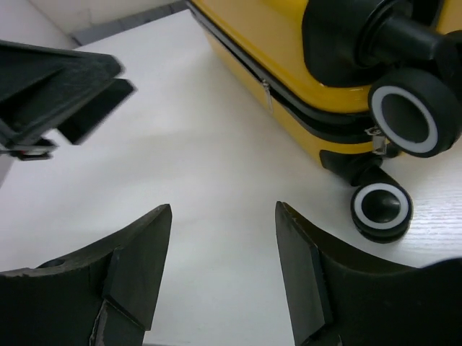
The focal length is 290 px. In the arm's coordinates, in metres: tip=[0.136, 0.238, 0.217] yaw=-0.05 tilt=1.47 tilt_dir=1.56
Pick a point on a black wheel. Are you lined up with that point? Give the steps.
Black wheel: pixel (416, 111)
Going straight down, the gripper lands at: (295, 287)
Gap right in the image ≈ 0.106 m
Gap up in the image ≈ 0.043 m
Image right, in the arm's axes = (cos(yaw), sin(yaw)) = (cos(-0.05), sin(-0.05)) = (0.999, -0.050)
Image up, in the arm's axes = (-sin(yaw), cos(yaw)) = (0.050, 0.999)
Move = gap right · image right + gap up · image up = 0.106 · (0.999, -0.050) + 0.043 · (0.050, 0.999) = (0.108, 0.038) m
New position = tip + move = (0.136, 0.238) + (0.108, 0.038) = (0.244, 0.276) m
Distance to move = √(0.108² + 0.038²) = 0.114 m
Lined up (within 0.02 m)? 0.114 ≥ 0.02, so no
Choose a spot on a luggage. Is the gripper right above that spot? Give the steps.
Luggage: pixel (358, 77)
Going straight down, the gripper lands at: (295, 287)
Gap right in the image ≈ 0.089 m
Gap up in the image ≈ 0.099 m
Image right, in the arm's axes = (cos(yaw), sin(yaw)) = (cos(-0.05), sin(-0.05)) = (0.999, -0.050)
Image up, in the arm's axes = (-sin(yaw), cos(yaw)) = (0.050, 0.999)
Move = gap right · image right + gap up · image up = 0.089 · (0.999, -0.050) + 0.099 · (0.050, 0.999) = (0.094, 0.094) m
New position = tip + move = (0.136, 0.238) + (0.094, 0.094) = (0.230, 0.332) m
Distance to move = √(0.094² + 0.094²) = 0.133 m
Lined up (within 0.02 m)? 0.133 ≥ 0.02, so no
